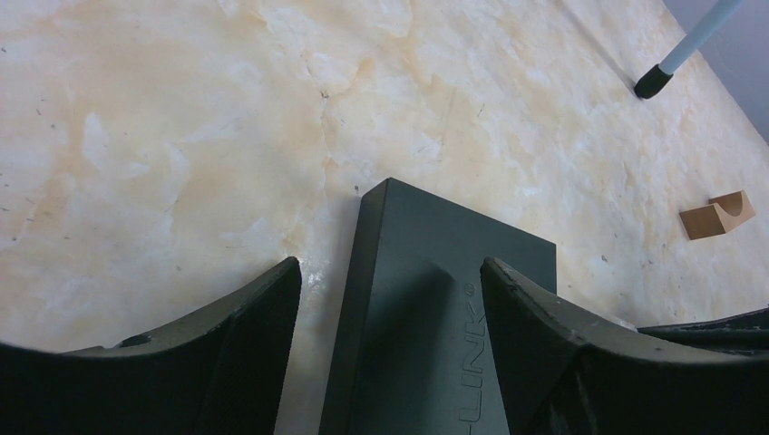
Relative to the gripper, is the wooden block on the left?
no
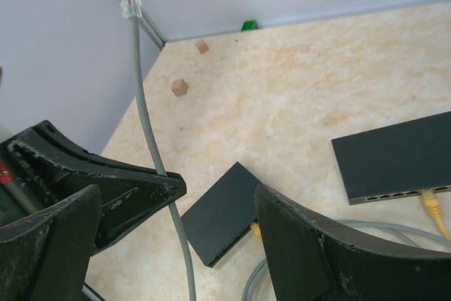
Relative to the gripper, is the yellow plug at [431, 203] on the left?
no
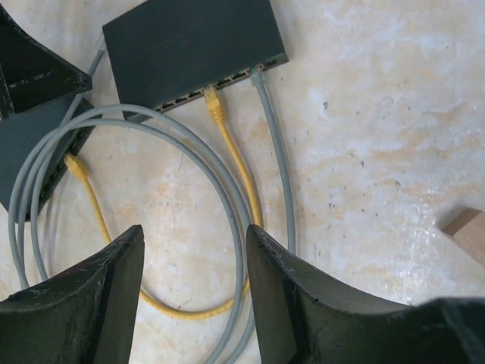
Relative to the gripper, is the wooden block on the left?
no
